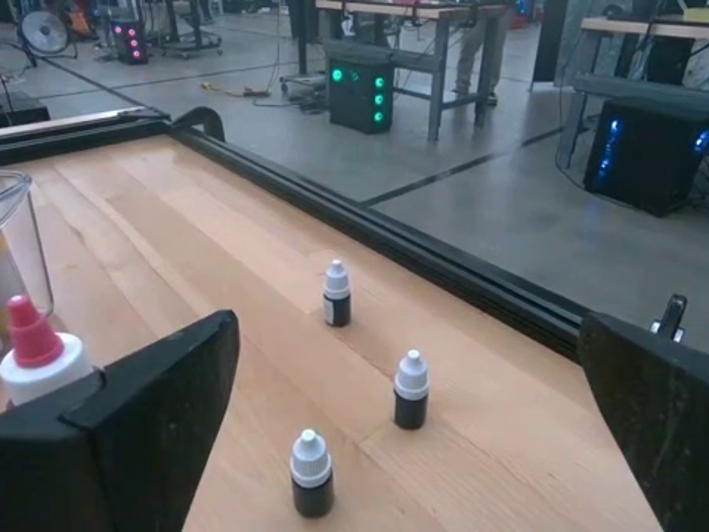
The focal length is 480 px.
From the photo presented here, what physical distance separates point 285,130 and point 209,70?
1440 millimetres

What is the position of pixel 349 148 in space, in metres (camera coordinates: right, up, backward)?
(-0.027, 0.636, -2.590)

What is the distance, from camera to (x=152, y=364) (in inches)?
3.07

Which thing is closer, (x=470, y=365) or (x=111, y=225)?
(x=470, y=365)

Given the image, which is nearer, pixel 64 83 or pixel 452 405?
pixel 452 405

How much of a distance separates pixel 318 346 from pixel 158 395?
240 millimetres

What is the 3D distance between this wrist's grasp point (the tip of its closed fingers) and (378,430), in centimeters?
16.1

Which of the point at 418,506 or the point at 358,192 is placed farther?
the point at 358,192

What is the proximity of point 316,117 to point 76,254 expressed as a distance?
2.85 m

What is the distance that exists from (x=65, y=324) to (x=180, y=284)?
0.271ft

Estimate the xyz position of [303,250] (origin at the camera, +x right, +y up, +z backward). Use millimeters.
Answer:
(-44, 14, -420)

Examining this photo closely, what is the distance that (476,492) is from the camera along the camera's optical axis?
22.3 cm

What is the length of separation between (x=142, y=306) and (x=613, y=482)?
318 mm

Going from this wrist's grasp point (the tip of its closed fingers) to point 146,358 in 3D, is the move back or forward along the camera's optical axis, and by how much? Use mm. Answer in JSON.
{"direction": "back", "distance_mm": 28}

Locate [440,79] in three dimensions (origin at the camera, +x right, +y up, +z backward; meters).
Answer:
(0.460, 0.991, -2.521)

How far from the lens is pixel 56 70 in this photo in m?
3.82

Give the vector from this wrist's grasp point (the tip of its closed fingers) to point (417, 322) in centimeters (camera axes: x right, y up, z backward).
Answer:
(3.2, -2.1, -22.3)

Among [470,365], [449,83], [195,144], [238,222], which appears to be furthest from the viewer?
[449,83]

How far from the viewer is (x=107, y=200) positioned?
1.717 feet

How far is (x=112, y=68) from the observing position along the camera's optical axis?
383.0cm

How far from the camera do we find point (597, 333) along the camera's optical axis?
9.8 cm

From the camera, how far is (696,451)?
72 mm

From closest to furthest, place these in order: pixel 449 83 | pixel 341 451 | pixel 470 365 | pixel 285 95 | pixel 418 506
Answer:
pixel 418 506
pixel 341 451
pixel 470 365
pixel 449 83
pixel 285 95

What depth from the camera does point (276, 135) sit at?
9.214 ft

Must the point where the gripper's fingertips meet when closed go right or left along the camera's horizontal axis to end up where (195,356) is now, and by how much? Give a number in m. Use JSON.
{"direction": "left", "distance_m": 0.041}

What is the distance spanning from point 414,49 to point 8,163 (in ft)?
9.20

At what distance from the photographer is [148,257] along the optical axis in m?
0.41
